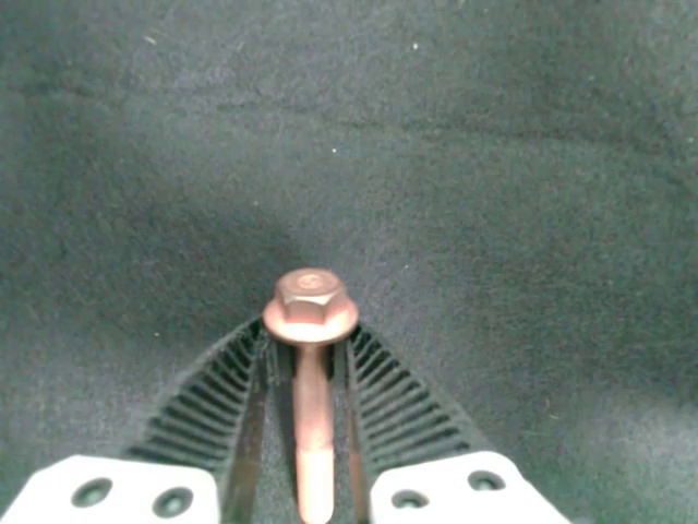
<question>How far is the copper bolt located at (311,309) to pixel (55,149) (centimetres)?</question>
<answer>The distance is about 8.6 centimetres.</answer>
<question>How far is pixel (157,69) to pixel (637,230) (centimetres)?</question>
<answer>The distance is about 13.7 centimetres.</answer>
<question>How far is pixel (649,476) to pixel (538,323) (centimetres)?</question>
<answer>The distance is about 5.3 centimetres.</answer>
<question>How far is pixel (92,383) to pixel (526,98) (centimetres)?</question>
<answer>The distance is about 14.0 centimetres.</answer>
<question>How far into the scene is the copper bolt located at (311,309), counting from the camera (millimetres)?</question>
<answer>Approximately 107 millimetres.</answer>
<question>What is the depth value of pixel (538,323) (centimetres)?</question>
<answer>Maybe 13.5 centimetres.</answer>
